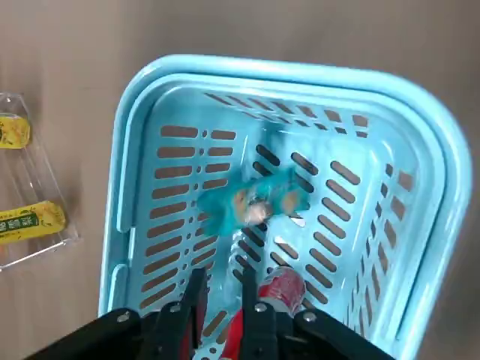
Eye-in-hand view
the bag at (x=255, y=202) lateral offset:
Right by 2.4 cm
